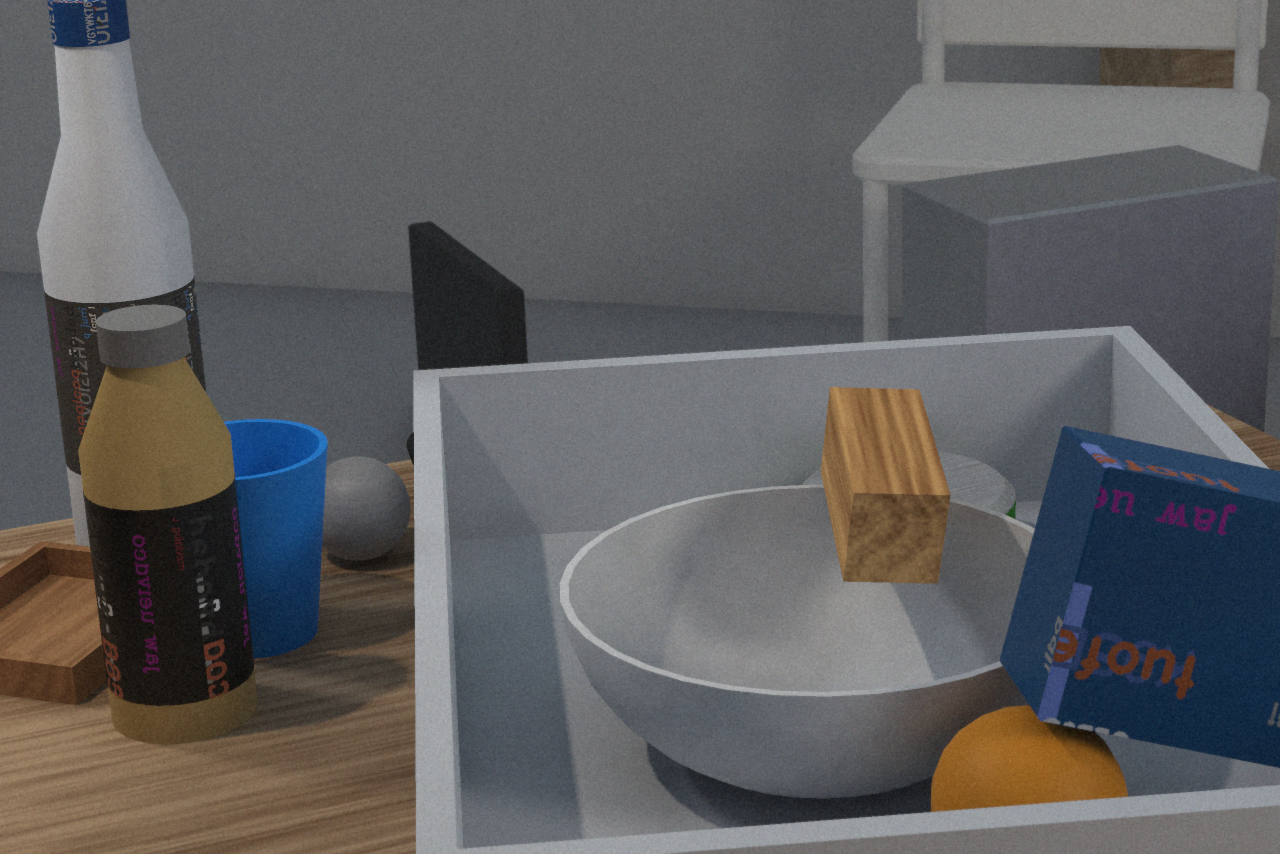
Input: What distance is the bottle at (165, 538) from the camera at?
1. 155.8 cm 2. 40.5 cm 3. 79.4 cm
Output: 3
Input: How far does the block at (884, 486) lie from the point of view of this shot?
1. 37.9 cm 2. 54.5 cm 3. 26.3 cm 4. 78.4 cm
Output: 4
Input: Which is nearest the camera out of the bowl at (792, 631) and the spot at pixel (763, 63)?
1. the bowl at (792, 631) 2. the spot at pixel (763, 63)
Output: 1
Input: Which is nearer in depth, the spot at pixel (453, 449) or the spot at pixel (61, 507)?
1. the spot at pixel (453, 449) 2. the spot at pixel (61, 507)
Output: 1
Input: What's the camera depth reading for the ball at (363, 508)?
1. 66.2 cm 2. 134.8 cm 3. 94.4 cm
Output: 3
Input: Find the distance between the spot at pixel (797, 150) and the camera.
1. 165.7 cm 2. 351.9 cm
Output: 2
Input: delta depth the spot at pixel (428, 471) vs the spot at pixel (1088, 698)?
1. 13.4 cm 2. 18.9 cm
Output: 2
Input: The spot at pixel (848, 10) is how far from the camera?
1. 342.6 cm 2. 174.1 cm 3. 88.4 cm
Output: 1
